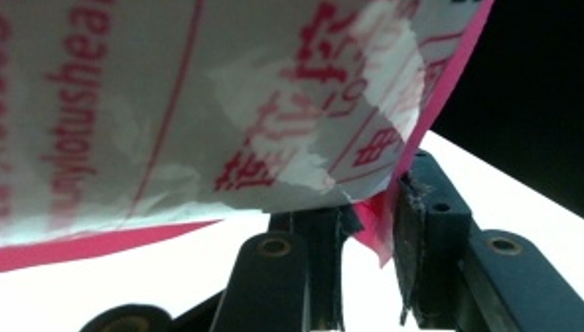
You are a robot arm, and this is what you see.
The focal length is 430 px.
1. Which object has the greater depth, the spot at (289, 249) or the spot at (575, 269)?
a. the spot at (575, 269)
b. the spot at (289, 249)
a.
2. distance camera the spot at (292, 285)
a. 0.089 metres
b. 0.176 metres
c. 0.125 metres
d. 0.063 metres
d.
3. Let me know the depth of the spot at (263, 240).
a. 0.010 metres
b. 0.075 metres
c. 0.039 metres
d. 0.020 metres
b.
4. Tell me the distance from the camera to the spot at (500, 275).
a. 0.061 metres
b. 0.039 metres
a.
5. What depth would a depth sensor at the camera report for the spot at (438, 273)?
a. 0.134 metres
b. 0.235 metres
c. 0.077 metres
c.
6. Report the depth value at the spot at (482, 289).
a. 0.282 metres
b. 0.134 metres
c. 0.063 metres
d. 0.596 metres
c.
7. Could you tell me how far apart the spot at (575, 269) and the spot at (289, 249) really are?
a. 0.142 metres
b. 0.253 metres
b.
